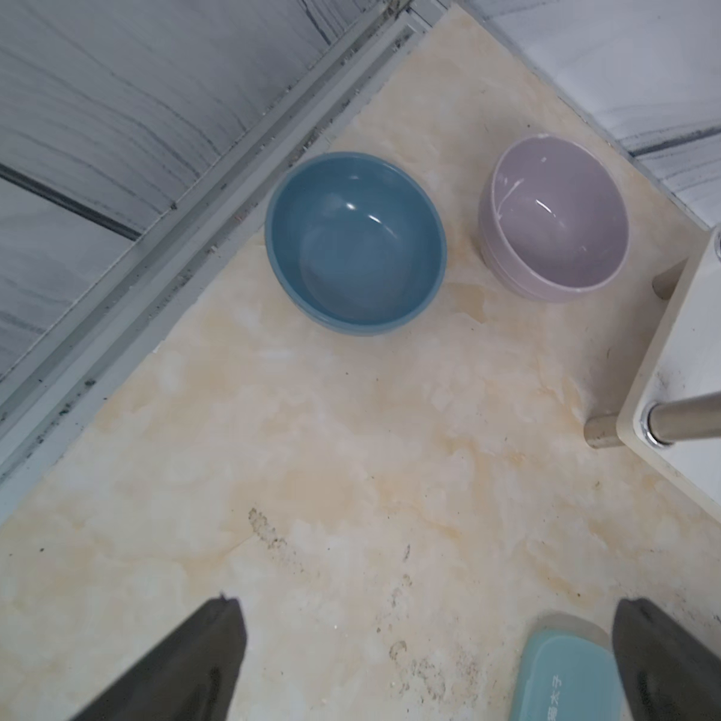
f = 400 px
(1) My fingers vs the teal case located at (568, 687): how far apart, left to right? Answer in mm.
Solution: right 107 millimeters
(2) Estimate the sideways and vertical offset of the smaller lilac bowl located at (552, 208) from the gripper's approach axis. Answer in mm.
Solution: right 109 millimeters; up 58 millimeters
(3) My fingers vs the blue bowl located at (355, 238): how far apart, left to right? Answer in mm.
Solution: left 44 millimeters
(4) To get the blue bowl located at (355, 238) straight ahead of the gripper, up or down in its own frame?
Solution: up
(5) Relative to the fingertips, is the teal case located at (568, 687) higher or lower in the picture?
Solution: lower
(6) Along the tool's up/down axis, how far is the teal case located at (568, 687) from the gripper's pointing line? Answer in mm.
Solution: down 221 millimeters
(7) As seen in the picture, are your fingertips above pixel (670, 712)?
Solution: yes
